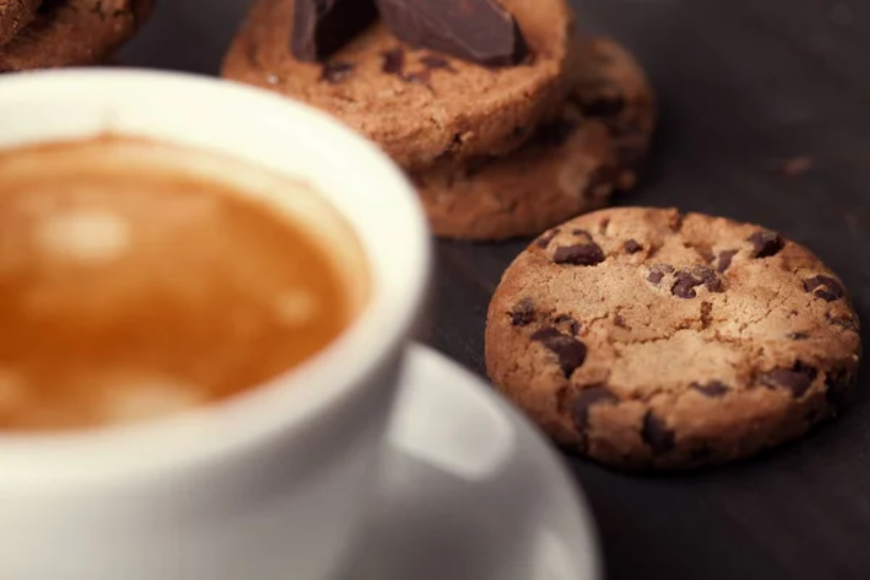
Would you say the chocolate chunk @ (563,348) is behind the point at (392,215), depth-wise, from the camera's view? Yes
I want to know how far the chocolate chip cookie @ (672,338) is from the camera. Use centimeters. 29.4 centimeters
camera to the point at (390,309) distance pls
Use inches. 8.2 inches
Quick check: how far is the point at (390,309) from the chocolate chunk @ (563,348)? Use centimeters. 8.8 centimeters
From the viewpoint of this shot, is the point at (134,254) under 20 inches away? Yes
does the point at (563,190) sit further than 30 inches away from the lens No
